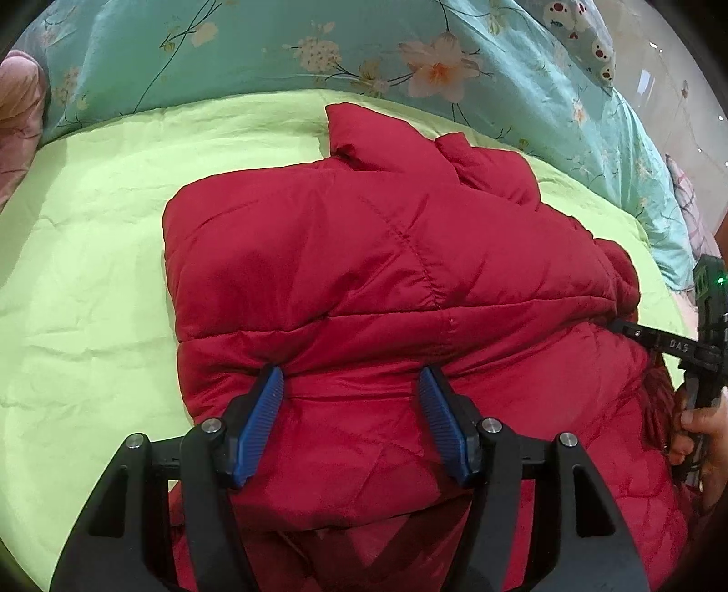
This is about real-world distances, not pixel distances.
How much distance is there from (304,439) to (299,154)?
241 millimetres

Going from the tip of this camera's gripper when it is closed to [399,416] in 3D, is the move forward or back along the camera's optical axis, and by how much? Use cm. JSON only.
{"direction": "back", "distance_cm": 2.2}

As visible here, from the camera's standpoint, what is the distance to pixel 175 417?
11.3cm

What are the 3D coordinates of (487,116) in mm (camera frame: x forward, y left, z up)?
(309, -199, 265)

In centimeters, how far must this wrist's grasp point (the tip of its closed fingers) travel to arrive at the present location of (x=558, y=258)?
13.9

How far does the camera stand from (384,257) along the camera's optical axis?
11.2cm

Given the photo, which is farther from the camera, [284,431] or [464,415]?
[284,431]

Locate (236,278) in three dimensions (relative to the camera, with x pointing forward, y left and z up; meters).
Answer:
(0.100, 0.043, 0.008)

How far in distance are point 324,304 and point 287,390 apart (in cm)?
4.1

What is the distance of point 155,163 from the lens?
196 millimetres

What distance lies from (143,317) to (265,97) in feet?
0.863

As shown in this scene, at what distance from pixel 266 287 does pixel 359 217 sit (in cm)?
4.8

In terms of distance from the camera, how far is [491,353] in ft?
0.407

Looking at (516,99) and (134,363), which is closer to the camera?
(134,363)

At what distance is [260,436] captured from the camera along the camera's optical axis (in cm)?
8.2

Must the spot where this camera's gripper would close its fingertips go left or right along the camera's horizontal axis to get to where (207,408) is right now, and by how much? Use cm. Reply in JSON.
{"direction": "left", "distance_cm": 6.1}

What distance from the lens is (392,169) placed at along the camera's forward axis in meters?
0.205

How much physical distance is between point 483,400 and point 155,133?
37.3 centimetres

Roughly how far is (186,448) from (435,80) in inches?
16.09

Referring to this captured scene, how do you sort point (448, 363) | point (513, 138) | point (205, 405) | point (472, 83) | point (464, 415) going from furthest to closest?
point (513, 138), point (472, 83), point (448, 363), point (205, 405), point (464, 415)

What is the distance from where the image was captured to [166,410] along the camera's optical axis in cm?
11.4

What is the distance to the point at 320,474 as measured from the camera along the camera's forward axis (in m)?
0.090

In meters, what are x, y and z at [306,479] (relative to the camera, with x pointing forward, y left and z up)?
(0.088, 0.017, -0.067)

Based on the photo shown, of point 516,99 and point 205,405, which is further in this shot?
point 516,99

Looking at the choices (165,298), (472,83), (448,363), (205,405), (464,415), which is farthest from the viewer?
(472,83)

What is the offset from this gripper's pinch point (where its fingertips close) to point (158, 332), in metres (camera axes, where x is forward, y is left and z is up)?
(0.003, 0.111, 0.015)

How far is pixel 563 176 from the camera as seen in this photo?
1.219 feet
